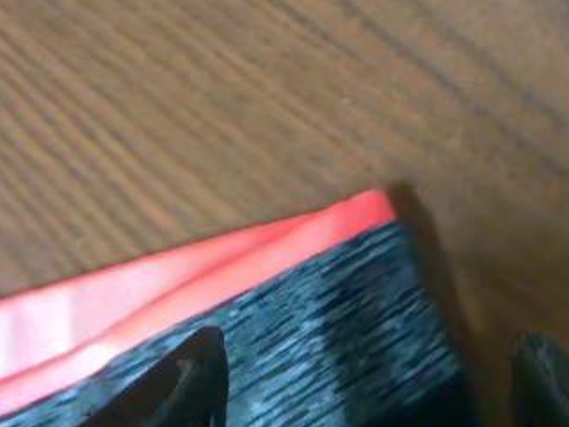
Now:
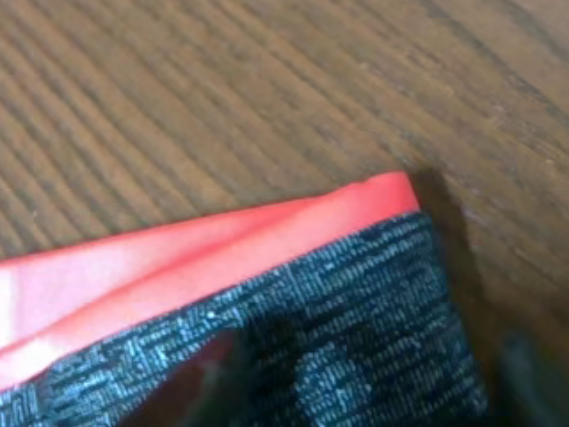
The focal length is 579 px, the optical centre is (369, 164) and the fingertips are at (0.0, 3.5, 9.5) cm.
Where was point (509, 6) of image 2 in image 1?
[464, 44]
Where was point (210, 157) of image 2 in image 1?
[223, 185]
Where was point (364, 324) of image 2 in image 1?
[356, 312]
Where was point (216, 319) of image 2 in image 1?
[237, 316]
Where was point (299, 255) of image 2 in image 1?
[300, 262]
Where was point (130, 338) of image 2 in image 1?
[171, 336]
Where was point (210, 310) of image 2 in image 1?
[233, 310]
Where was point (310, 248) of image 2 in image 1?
[308, 256]
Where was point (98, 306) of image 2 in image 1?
[143, 313]
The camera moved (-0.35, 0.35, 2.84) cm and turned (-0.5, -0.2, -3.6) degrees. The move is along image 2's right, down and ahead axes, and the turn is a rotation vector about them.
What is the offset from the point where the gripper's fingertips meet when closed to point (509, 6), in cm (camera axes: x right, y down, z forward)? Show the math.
In image 1: (464, 44)
Lens distortion: small
Without the rotation = (464, 44) rotated by (0.5, 0.2, 3.6) degrees = (474, 45)
Disparity in y = 45 - 6 = 39 px
Pixels from centre = 45 - 164 = -119 px
Depth = (focal length * move down - pixels from centre * move ahead) / disparity = (579 * 0.35 - (-119) * 2.84) / 39 = (202.65 - (-337.96)) / 39 = 540.61 / 39 = 13.9 cm
Right of the camera = (x - centre x) * depth / focal length = (509 - 369) * 13.9 / 579 = 3.4 cm
Down from the camera = (y - centre y) * depth / focal length = (6 - 164) * 13.9 / 579 = -3.8 cm
From the fingertips = (right, down, depth) - fingertips = (3.4, -3.8, 13.9) - (0.0, 3.5, 9.5) = (3.4, -7.3, 4.4) cm
Would the fingertips close on that exact spot? no
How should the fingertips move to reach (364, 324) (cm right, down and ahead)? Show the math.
In image 1: (356, 312)
Lens distortion: small
Without the rotation = (356, 312) rotated by (0.5, 0.2, 3.6) degrees = (349, 306)
Disparity in y = 306 - 324 = -18 px
Pixels from centre = 306 - 164 = 142 px
Depth = (focal length * move down - pixels from centre * move ahead) / disparity = (579 * 0.35 - 142 * 2.84) / (-18) = (202.65 - 403.28) / (-18) = -200.63 / (-18) = 11.1 cm
Right of the camera = (x - centre x) * depth / focal length = (364 - 369) * 11.1 / 579 = -0.1 cm
Down from the camera = (y - centre y) * depth / focal length = (324 - 164) * 11.1 / 579 = 3.1 cm
From the fingertips = (right, down, depth) - fingertips = (-0.1, 3.1, 11.1) - (0.0, 3.5, 9.5) = (-0.1, -0.4, 1.6) cm
Would the fingertips close on that exact spot? no
